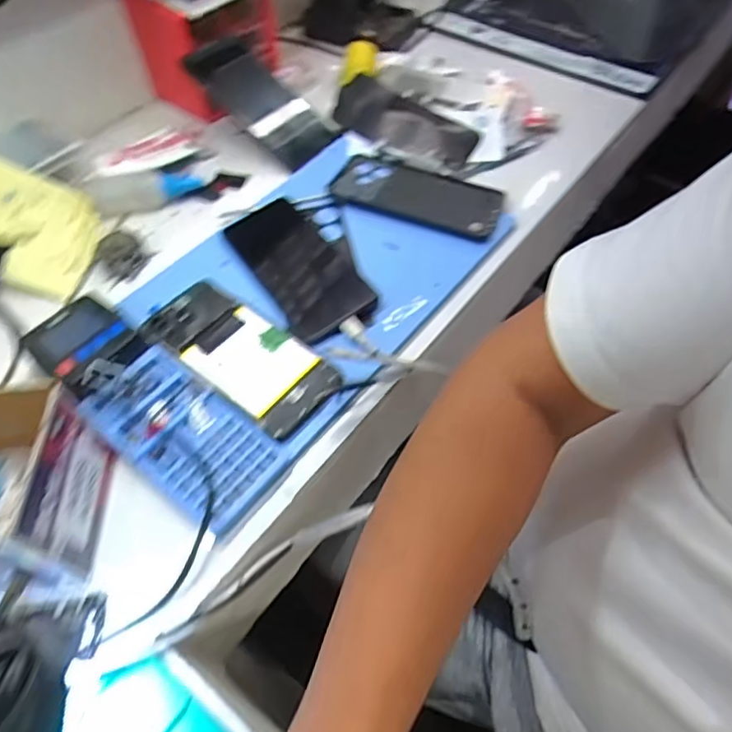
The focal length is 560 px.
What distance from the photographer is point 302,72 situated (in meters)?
0.70

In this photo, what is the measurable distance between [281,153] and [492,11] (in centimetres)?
43.7

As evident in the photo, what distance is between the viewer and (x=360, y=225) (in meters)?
0.54

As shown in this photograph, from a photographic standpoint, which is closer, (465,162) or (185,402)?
(185,402)

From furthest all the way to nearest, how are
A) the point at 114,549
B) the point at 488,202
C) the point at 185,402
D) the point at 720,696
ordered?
the point at 488,202, the point at 185,402, the point at 114,549, the point at 720,696

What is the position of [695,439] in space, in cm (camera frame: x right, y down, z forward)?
(16.5, 3.6, 27.7)

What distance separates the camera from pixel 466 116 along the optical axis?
61.9cm

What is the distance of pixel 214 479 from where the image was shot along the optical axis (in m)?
0.40

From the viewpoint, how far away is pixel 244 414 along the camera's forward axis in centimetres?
42.3

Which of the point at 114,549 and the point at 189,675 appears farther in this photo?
the point at 114,549

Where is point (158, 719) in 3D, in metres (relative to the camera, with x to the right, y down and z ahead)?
(-0.116, 0.197, 0.335)

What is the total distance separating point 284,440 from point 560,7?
791 mm

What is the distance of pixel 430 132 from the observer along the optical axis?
605 mm

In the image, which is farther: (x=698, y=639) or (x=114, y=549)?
(x=114, y=549)

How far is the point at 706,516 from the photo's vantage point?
270mm

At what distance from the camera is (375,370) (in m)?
0.43

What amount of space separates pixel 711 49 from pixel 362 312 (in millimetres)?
661

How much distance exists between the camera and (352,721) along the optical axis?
0.910ft

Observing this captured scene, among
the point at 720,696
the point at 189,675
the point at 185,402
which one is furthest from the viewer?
the point at 185,402

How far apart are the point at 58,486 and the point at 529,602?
312 millimetres

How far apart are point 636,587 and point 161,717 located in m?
0.27

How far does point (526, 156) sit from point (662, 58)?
0.30 metres

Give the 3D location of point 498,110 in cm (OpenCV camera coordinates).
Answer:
(14.9, -28.8, 61.3)
